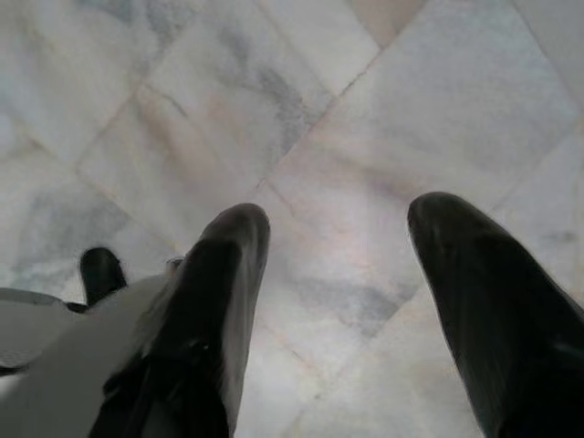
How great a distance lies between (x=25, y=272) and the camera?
26.08 inches

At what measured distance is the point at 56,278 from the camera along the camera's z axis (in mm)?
663

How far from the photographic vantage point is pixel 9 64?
0.65 metres

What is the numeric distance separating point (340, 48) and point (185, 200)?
1.242 ft

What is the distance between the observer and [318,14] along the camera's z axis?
63.2cm

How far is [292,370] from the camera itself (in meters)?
0.66

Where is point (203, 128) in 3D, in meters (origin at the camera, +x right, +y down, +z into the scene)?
(-0.152, -0.147, 0.641)

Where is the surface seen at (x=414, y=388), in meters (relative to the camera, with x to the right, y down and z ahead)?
(0.222, 0.317, 0.649)

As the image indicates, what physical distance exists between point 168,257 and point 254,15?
450mm

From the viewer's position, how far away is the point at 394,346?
0.65 metres

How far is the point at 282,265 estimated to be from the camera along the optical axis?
0.65 m

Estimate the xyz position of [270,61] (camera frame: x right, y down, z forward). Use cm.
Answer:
(-3.5, -26.1, 63.5)

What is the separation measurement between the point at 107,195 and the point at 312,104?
0.40 metres

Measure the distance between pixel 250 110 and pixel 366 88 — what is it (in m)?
0.20

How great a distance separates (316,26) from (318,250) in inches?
15.32

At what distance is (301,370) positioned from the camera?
65.7 cm

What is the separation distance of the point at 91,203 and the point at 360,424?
0.63 meters

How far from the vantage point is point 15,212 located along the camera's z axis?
0.65 metres
